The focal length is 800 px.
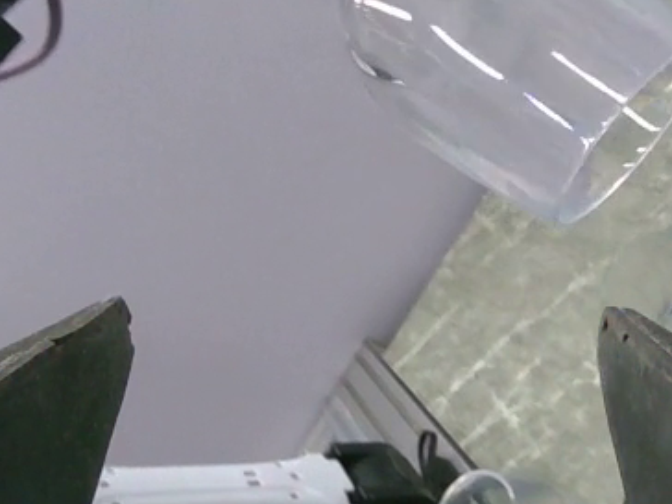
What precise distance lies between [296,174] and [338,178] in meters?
0.044

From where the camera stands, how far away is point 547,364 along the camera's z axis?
0.656 metres

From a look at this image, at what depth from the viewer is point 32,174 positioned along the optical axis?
2.275 feet

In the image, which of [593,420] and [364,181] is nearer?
[593,420]

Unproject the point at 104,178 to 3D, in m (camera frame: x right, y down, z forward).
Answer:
(-0.202, -0.065, 0.716)

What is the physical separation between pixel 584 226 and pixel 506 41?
20.83 inches

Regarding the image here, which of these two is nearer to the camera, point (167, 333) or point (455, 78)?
point (455, 78)

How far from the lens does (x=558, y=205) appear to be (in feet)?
0.645

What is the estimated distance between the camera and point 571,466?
0.594m

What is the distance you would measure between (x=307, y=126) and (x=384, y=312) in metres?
0.226

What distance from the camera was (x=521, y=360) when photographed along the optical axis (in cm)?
68.2

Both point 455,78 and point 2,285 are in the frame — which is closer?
point 455,78

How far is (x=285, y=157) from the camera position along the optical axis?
767 mm

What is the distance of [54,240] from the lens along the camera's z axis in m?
0.719

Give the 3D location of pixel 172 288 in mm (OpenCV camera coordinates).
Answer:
(-153, 34, 773)

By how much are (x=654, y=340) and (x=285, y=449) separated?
79.2 centimetres

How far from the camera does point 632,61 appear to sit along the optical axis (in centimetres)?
18.0
